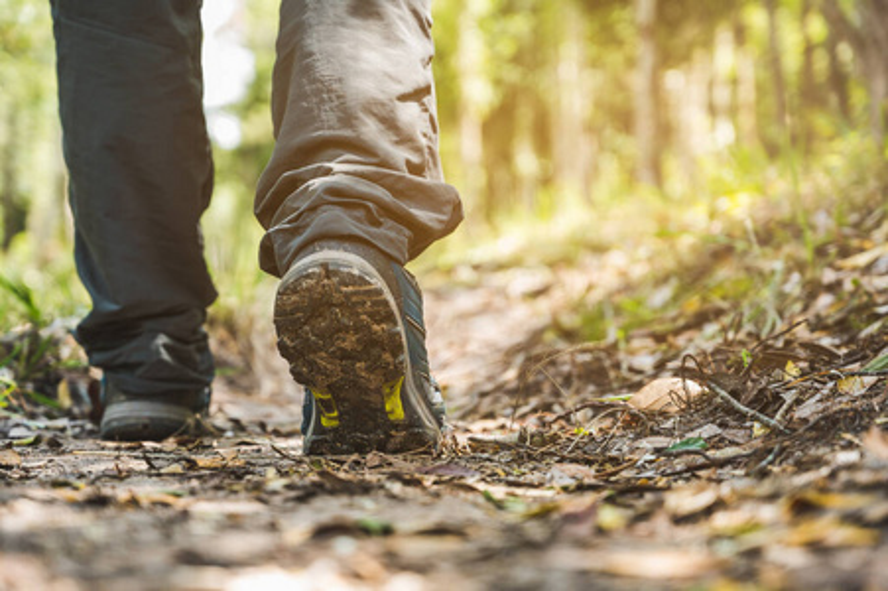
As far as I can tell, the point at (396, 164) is 962mm from the camera.
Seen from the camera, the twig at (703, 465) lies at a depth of 813mm.
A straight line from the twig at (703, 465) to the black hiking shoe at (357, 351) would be 290mm long.
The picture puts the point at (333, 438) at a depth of 954mm.
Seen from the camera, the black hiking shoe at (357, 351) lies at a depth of 904mm.
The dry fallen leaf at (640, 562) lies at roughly 590mm from the camera.
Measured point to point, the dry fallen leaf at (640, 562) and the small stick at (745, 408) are 347mm apart.
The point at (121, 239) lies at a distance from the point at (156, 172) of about 78mm.
